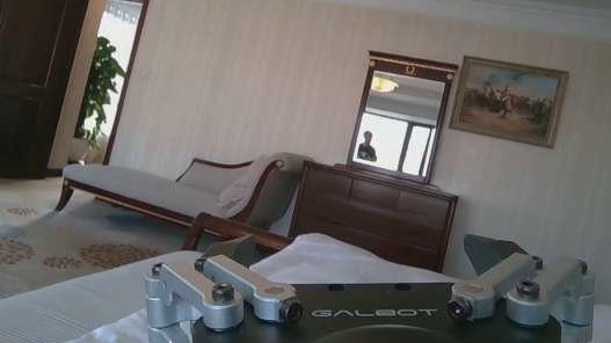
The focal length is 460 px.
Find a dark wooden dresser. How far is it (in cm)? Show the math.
Location: (397, 219)
Endpoints: (297, 197), (450, 232)
Apparent size = √((450 - 297)² + (232 - 197)²) = 157 px
Actual size ≈ 111.0 cm
Distance from the camera = focal length × actual size / apparent size = 460 × 111.0 / 157 = 325.2 cm
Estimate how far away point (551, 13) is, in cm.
346.7
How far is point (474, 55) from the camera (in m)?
3.579
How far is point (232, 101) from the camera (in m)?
4.034
